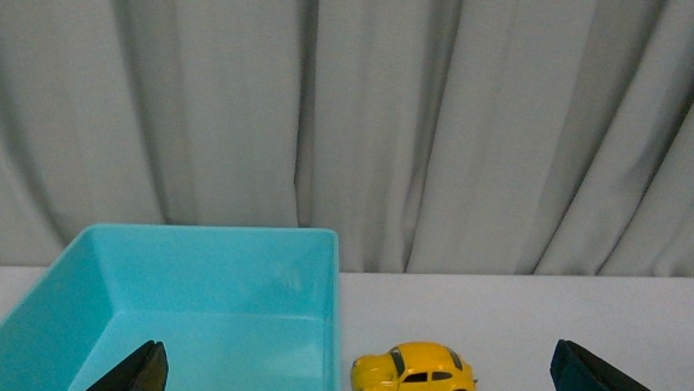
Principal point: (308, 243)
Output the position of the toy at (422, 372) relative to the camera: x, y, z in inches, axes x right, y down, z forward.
(3.6, 4.1, 15.2)
